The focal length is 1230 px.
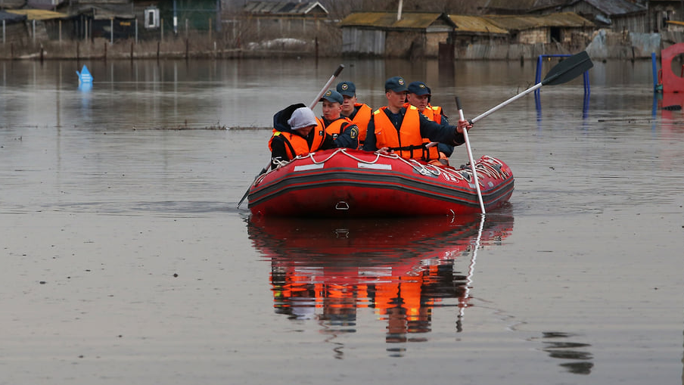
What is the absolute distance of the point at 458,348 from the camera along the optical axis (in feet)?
24.9

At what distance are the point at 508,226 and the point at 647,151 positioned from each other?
8.68 metres

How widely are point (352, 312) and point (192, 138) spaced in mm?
15522

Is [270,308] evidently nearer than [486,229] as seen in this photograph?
Yes

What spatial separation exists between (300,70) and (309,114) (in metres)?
46.5

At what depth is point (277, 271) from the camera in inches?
410

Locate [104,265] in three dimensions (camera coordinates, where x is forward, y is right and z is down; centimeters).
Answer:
(1059, -205, 63)

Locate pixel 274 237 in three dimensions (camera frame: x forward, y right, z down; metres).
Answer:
(12.21, -0.67, 0.45)

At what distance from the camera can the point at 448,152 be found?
14.2 m

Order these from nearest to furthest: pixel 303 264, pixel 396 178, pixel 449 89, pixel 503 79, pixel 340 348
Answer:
pixel 340 348, pixel 303 264, pixel 396 178, pixel 449 89, pixel 503 79

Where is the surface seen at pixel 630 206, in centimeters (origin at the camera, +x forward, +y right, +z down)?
(1437, 334, 17)

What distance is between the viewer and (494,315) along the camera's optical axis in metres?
8.54

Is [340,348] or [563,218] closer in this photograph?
[340,348]

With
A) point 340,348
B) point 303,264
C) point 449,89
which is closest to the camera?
point 340,348

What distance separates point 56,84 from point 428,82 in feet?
46.8

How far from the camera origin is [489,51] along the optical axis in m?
77.7

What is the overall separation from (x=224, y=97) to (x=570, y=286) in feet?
95.5

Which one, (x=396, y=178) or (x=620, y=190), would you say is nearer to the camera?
(x=396, y=178)

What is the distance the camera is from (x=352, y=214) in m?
13.1

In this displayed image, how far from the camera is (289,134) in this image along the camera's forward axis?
13.5 m

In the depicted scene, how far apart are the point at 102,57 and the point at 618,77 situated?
34.9 metres

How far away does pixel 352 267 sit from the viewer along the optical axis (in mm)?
10499

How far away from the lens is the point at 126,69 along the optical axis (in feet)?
201
